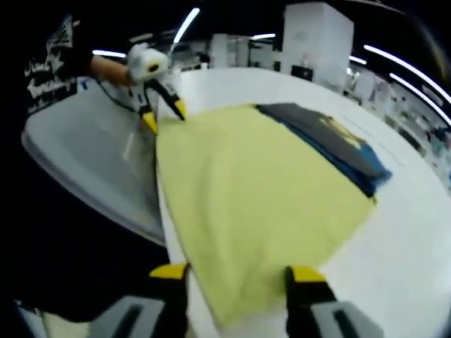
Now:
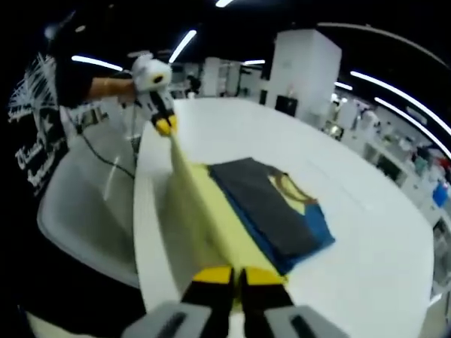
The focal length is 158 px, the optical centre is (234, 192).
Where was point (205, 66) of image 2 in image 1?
[212, 43]
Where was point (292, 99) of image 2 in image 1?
[307, 69]
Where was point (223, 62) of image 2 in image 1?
[230, 37]
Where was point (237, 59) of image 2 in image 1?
[245, 34]
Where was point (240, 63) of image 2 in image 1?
[249, 38]
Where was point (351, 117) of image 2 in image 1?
[368, 87]
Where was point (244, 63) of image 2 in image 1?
[253, 38]
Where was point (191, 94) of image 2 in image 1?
[204, 64]
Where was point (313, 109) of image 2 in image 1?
[330, 79]
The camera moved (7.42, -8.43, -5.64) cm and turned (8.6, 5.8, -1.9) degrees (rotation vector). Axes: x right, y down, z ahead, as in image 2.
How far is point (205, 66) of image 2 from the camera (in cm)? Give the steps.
In image 1: (212, 43)
Lens distortion: too large to triangulate
Depth ≈ 430.2 cm
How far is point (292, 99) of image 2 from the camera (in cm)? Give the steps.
In image 1: (307, 69)
Lens distortion: too large to triangulate
Depth ≈ 230.1 cm
